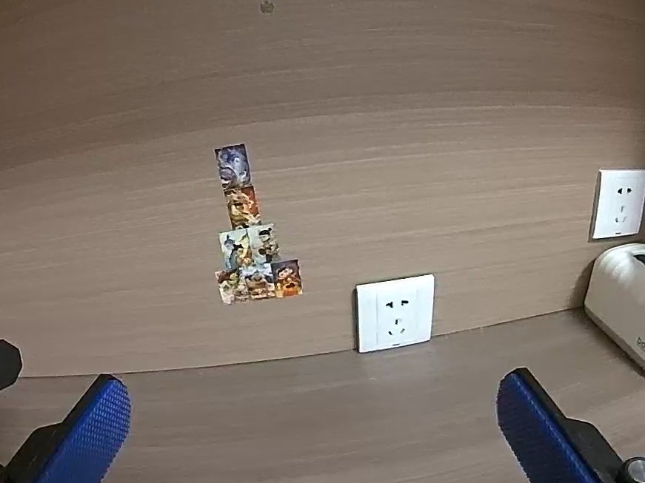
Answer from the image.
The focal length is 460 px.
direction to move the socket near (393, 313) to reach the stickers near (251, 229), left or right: left
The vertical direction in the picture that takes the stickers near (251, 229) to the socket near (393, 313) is down.
